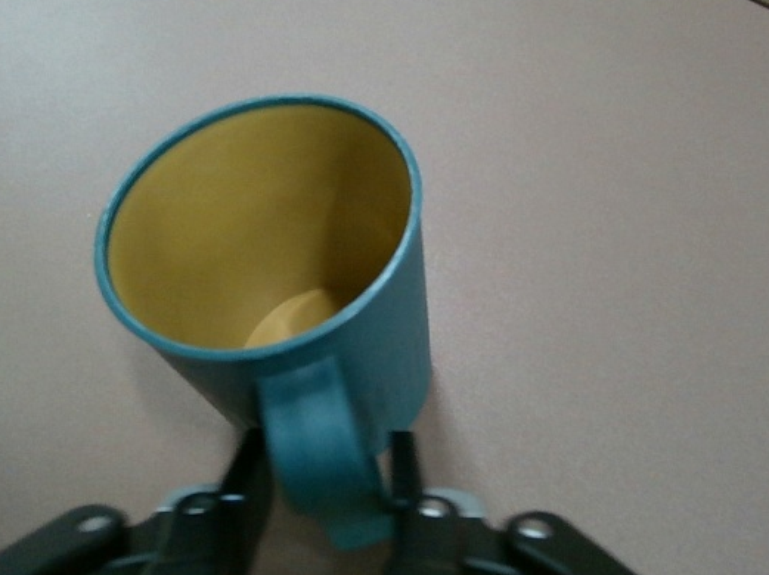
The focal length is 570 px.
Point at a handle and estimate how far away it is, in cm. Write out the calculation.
Position in the image: (325, 468)
Endpoints: (276, 474), (364, 444)
Span in the image = √((364 - 276)² + (474 - 444)²) = 93 px
Physical span ≈ 1.8 cm
Distance from the camera = focal length × physical span / span in the image = 570 × 1.8 / 93 = 11.0 cm
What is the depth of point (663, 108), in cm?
27.2
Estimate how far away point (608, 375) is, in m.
0.201
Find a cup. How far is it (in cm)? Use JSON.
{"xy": [260, 242], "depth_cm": 18.5}
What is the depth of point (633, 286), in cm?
21.9
